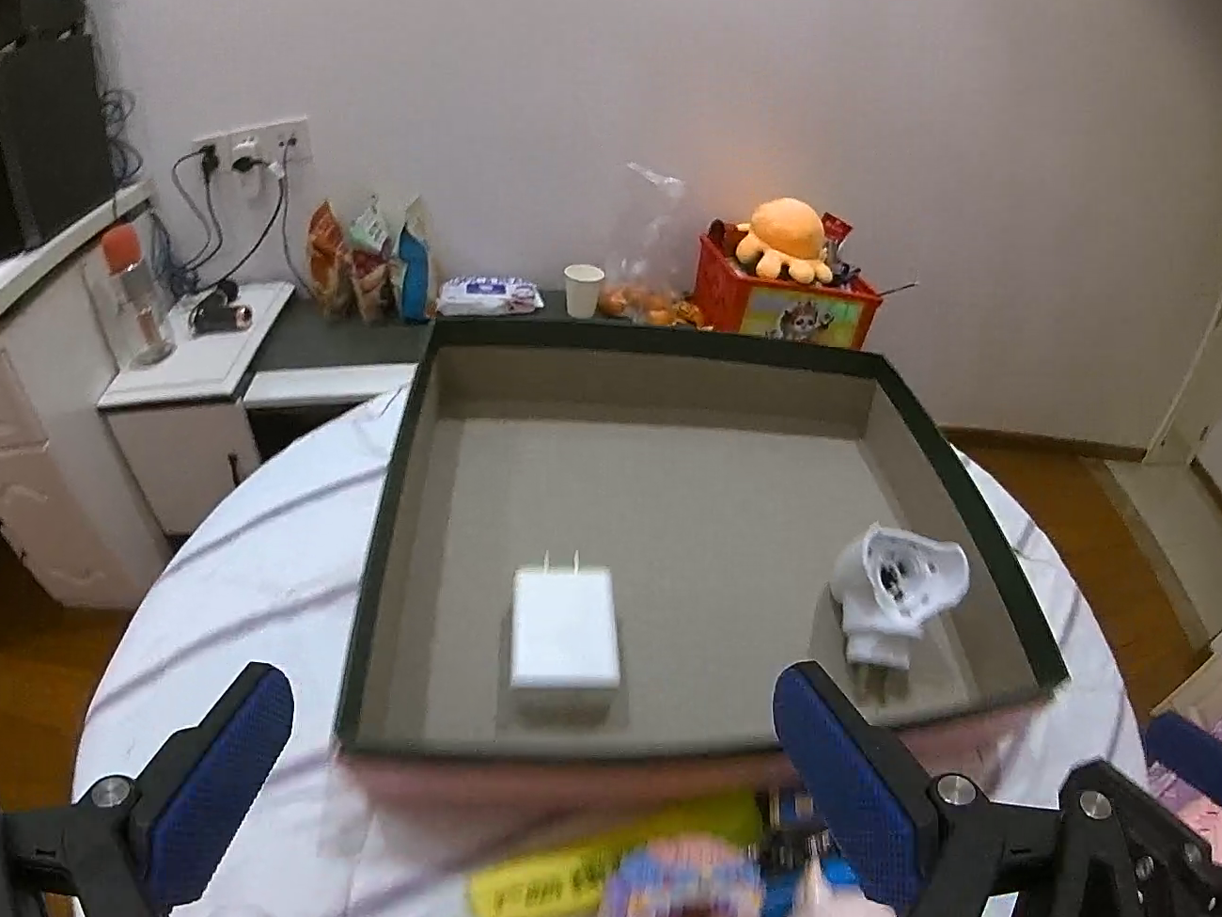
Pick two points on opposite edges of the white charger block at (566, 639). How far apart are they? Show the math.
True size ≈ 3.9 cm
Edges: (512, 639), (616, 640)
Size in the image = √((616 − 512)² + (640 − 639)²) = 104 px
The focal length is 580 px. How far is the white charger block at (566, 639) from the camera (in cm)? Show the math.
Distance = focal length × true size / size in the image = 580 × 3.9 / 104 = 21.8 cm
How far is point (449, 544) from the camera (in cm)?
27.0
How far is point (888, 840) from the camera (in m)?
0.06
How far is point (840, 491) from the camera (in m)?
0.31
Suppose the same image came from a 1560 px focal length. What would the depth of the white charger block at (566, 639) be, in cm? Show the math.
Distance = focal length × true size / size in the image = 1560 × 3.9 / 104 = 58.5 cm
